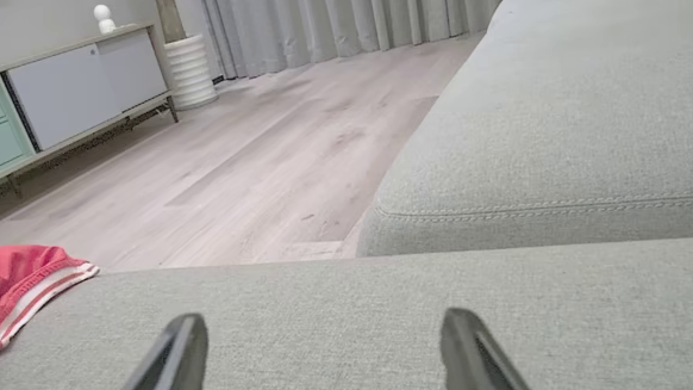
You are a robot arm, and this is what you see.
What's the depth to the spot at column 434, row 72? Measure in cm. 273.9
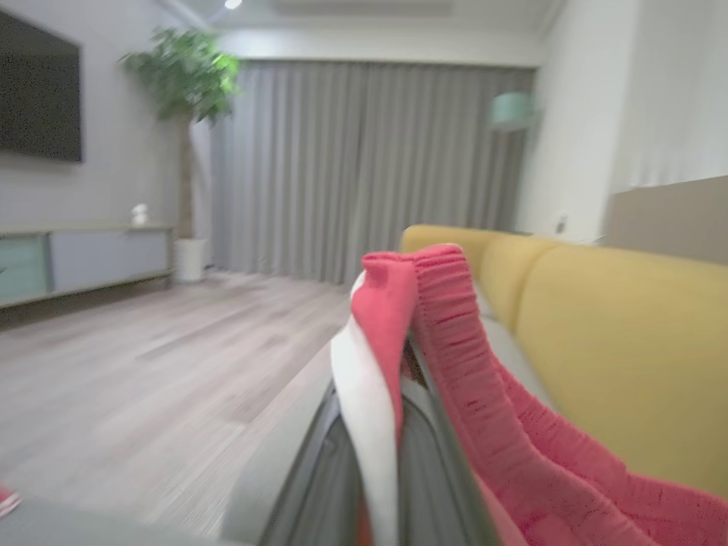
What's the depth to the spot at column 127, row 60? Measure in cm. 270.4
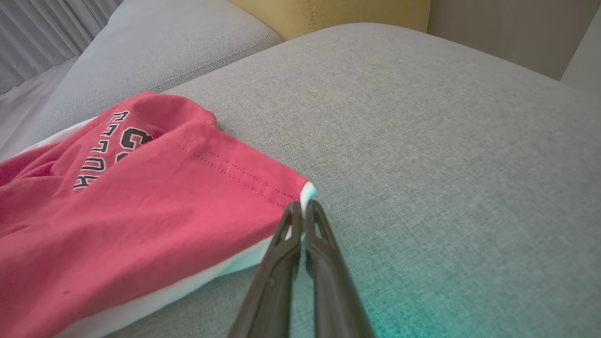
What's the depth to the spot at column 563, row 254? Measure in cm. 10.1
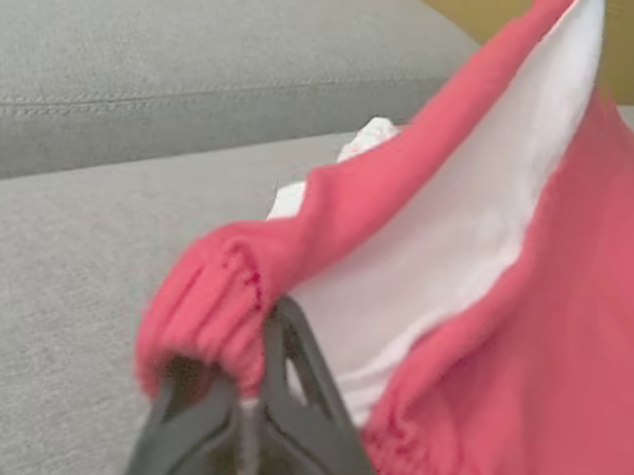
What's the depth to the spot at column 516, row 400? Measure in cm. 16.4
